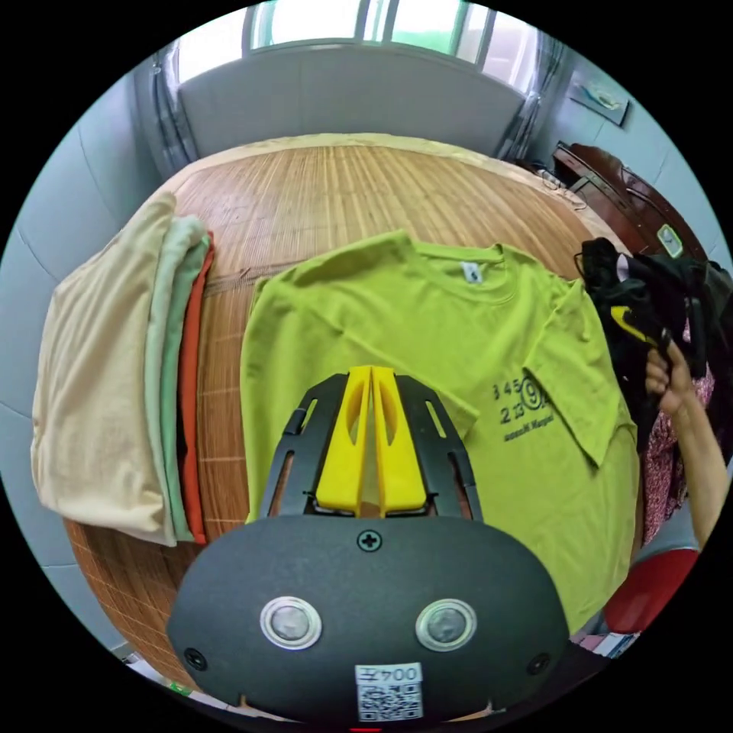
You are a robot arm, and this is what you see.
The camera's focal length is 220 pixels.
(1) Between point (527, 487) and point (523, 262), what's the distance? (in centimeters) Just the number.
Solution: 35.7
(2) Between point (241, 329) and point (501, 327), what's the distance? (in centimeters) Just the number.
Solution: 31.8
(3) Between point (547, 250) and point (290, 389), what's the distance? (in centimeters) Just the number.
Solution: 60.8
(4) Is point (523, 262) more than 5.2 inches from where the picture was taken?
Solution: Yep.
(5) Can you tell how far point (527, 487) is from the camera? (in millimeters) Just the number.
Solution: 185
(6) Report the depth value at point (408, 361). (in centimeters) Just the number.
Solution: 21.5
